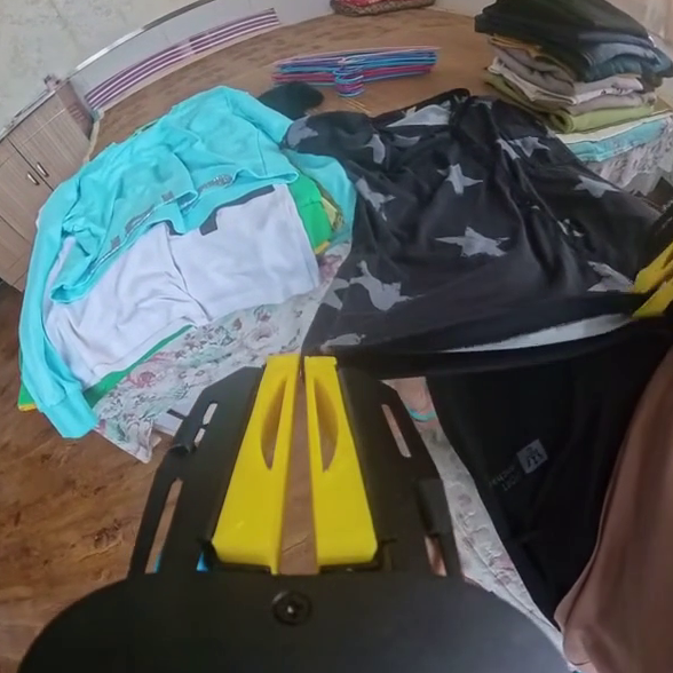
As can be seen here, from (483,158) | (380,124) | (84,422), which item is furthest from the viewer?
(380,124)

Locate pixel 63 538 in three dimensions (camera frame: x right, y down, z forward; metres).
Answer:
(-1.132, 0.845, 0.867)

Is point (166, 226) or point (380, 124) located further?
point (380, 124)

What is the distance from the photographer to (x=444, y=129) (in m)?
0.56

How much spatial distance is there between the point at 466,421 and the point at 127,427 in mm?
736

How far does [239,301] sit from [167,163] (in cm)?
40.8

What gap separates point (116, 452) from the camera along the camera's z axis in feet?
3.35

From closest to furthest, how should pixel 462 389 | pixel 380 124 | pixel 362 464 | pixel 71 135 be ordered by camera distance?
pixel 362 464, pixel 462 389, pixel 380 124, pixel 71 135

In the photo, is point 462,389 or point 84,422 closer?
point 462,389

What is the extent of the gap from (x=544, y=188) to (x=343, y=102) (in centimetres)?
57.7

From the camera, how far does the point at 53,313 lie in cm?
43.5

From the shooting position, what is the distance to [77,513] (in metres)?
0.92

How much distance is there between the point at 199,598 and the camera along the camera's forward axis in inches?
1.64

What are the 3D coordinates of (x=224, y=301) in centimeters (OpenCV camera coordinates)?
(-18.0, -5.8, 50.2)

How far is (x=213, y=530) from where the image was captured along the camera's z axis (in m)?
0.06

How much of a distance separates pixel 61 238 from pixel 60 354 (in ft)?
0.91

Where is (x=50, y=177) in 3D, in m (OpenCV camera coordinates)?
(-1.712, -1.016, 1.345)

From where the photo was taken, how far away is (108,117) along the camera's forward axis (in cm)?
139.0

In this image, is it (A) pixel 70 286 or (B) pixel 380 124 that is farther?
(B) pixel 380 124

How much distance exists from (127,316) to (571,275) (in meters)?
0.63

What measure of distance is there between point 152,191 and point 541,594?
2.745ft

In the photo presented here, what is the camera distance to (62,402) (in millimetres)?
416

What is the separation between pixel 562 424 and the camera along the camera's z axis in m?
0.23
